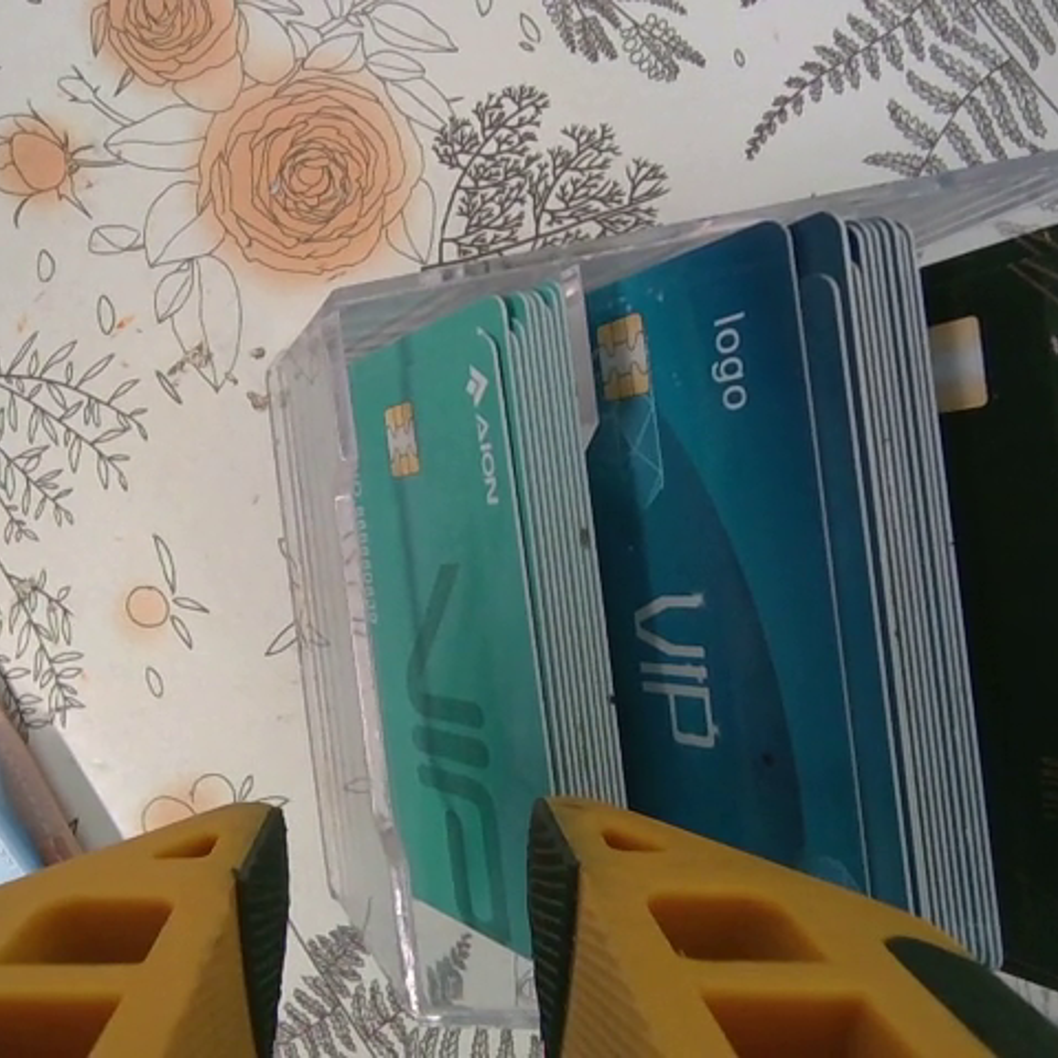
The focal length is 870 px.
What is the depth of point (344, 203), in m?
0.166
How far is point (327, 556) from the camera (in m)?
0.166
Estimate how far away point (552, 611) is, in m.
0.116
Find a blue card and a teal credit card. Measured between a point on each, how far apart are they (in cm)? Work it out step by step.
Blue card: pixel (702, 461), depth ≈ 11.2 cm
Teal credit card: pixel (437, 501), depth ≈ 13.1 cm
Gap in the image plane ≈ 3.4 cm
Depth gap = 13.1 - 11.2 = 1.9 cm
Total distance = √(gap in the image plane² + depth gap²) = √(3.4² + 1.9²) = 3.9 cm
